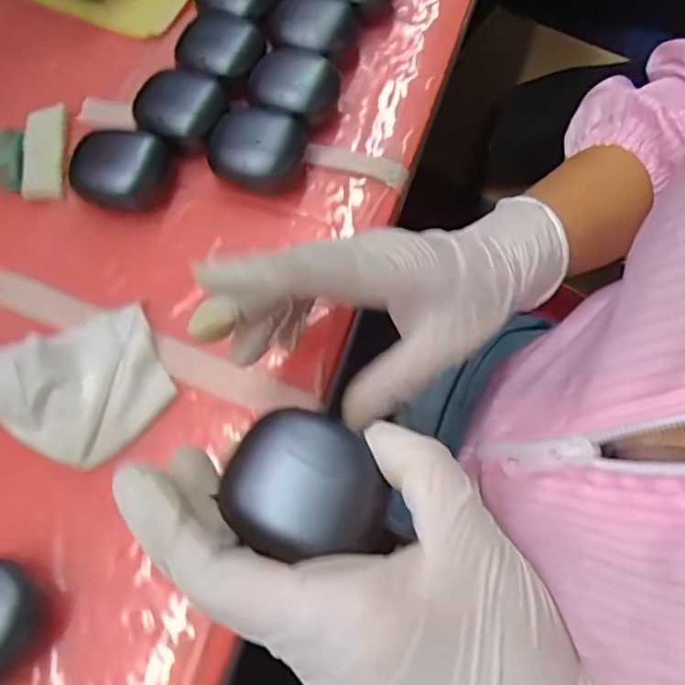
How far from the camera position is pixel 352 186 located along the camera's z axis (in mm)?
348

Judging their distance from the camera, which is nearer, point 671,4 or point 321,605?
point 321,605

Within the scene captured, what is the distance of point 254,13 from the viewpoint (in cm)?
37.6

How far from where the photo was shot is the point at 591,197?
11.76 inches

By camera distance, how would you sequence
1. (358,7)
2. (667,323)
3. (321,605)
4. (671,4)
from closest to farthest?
(321,605), (667,323), (358,7), (671,4)

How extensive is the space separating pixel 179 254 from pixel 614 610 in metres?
0.28

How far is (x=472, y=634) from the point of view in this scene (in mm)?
152

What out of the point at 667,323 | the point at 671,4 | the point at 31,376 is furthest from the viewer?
the point at 671,4

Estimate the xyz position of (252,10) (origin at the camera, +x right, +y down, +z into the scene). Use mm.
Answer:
(-60, -223, 377)

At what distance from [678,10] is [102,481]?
1.55 m

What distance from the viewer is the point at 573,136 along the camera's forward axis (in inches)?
13.56

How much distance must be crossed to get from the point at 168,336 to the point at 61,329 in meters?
0.06

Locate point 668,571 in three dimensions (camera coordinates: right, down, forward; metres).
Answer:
(0.092, 0.065, 0.159)

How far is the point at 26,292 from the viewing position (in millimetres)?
323

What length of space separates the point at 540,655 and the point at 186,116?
0.33 meters

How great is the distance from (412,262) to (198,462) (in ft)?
0.38

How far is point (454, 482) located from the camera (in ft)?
0.57

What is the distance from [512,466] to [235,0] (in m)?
0.35

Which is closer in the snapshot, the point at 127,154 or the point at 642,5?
the point at 127,154

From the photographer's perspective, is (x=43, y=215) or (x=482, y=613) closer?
(x=482, y=613)

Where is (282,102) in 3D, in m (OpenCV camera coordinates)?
(-0.037, -0.147, 0.343)

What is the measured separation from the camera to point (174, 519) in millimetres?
167

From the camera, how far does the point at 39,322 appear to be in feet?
1.05
